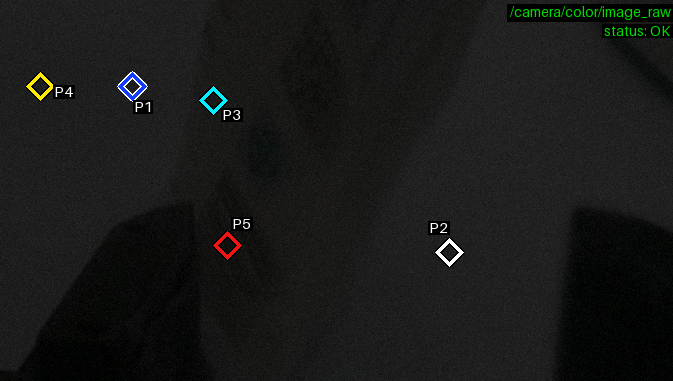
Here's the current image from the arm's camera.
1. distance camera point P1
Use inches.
7.9 inches
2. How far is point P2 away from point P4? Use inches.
4.4 inches
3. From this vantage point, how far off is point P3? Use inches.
5.7 inches
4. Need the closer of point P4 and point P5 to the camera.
point P5
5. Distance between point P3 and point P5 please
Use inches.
1.1 inches
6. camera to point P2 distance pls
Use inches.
8.0 inches
